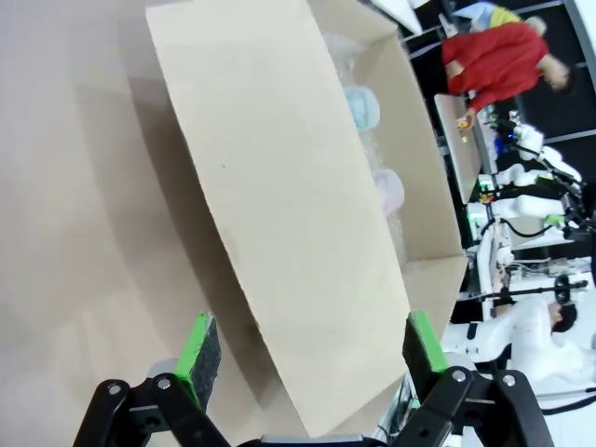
the spot at pixel (492,135) range from camera = 3.97 m
the spot at pixel (483,180) depth value = 2.40 m
direct distance the spot at pixel (492,135)–the spot at pixel (483,180) = 2.15 m
the spot at pixel (32,126) to the spot at pixel (35,54) straight line = 0.05 m
camera-to-spot at pixel (181,328) distance = 0.22 m
